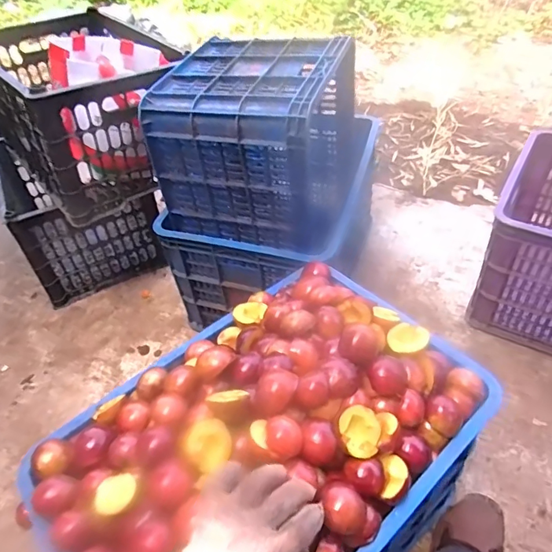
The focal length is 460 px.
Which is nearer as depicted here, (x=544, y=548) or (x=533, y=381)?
(x=544, y=548)

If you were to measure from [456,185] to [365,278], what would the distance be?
62.5 centimetres

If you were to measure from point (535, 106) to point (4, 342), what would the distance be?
2.020 m

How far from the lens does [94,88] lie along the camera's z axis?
862mm

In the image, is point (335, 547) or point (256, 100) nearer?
point (335, 547)

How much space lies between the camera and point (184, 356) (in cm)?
67.1

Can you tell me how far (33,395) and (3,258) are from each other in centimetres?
54.8

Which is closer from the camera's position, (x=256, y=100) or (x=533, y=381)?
(x=256, y=100)

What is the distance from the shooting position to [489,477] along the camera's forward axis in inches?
31.85

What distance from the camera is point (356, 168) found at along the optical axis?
1.054m

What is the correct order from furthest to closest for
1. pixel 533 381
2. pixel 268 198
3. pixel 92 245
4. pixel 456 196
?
1. pixel 456 196
2. pixel 92 245
3. pixel 533 381
4. pixel 268 198

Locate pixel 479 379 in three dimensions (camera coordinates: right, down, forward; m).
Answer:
(0.266, 0.136, 0.596)

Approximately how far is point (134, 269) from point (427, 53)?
1857mm

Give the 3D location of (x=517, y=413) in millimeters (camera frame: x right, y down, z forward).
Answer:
(477, 272, 901)

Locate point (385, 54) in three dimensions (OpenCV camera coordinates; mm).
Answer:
(544, -1104, 2275)

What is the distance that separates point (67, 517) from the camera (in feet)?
1.624

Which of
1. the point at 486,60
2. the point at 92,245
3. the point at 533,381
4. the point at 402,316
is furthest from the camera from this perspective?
the point at 486,60

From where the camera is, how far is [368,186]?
109.5 centimetres

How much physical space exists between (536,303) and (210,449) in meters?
0.740

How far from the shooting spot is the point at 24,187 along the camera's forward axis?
1399 millimetres

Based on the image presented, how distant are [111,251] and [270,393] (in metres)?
0.869

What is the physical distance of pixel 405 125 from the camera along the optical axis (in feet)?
5.697

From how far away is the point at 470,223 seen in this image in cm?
129.3
